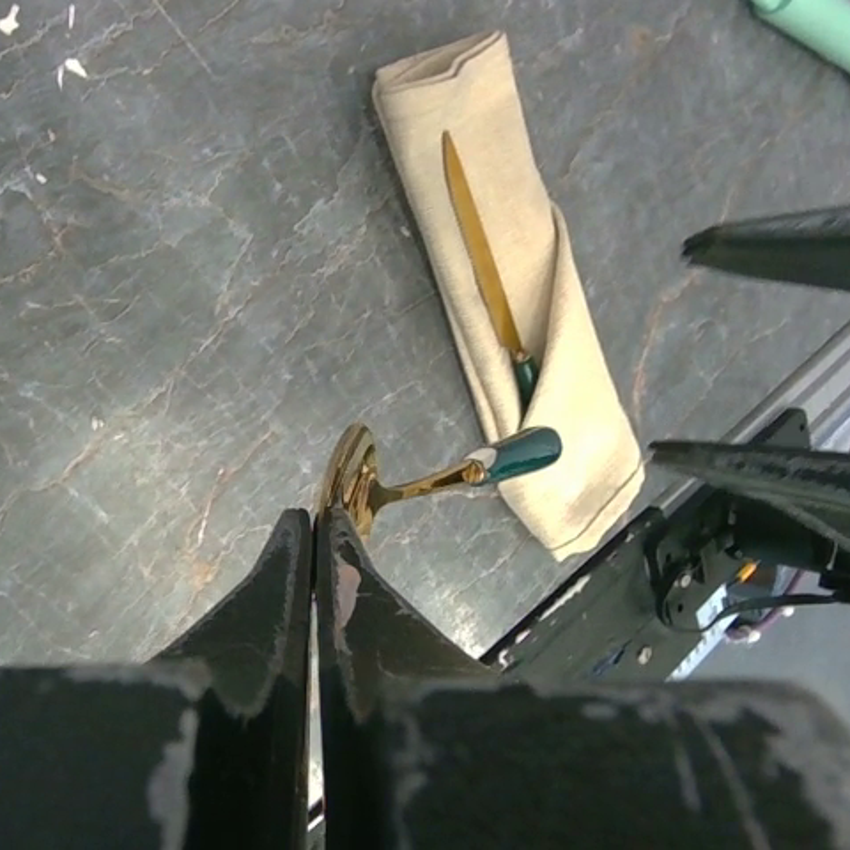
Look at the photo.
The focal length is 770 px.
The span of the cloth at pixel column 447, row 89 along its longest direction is 25.6 centimetres.
